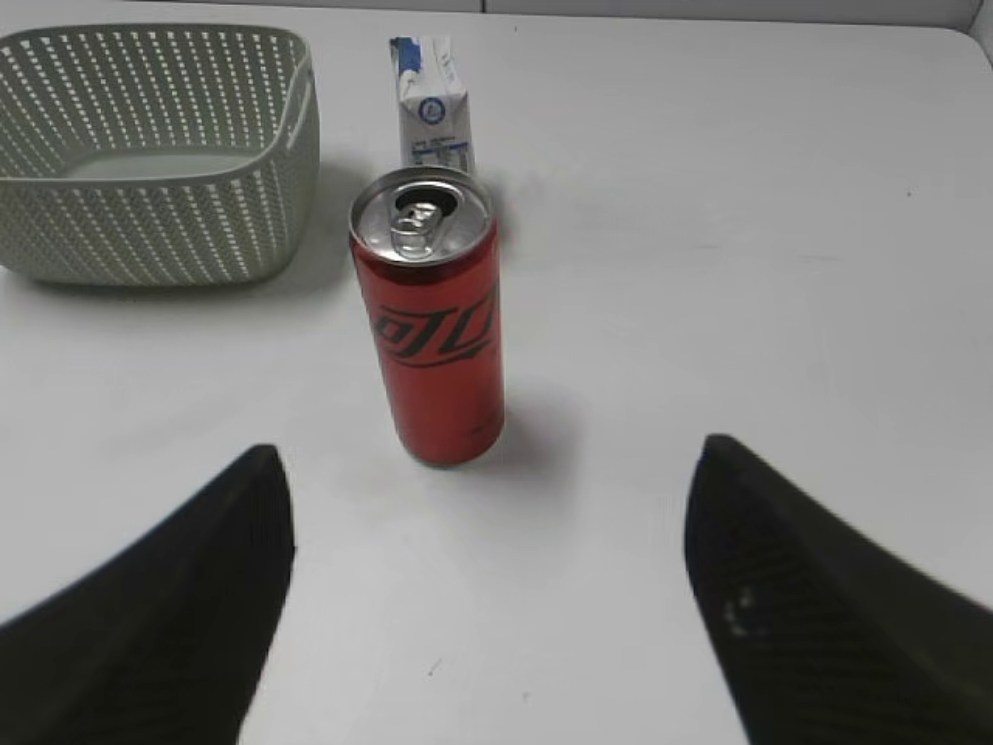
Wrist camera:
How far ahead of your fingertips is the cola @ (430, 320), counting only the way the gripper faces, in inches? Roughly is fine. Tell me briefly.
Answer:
Along the tool axis, the cola @ (430, 320) sits beyond the tool tip by 6 inches.
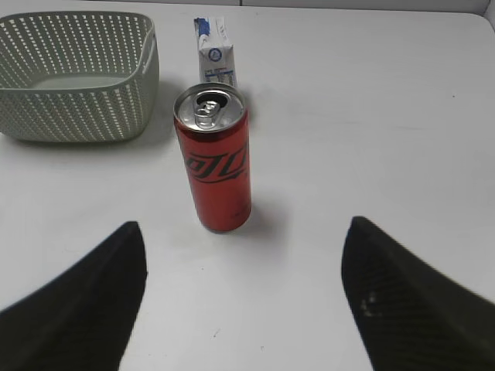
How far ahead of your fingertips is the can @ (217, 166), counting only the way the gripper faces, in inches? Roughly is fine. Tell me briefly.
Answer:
Along the tool axis, the can @ (217, 166) sits beyond the tool tip by 6 inches.
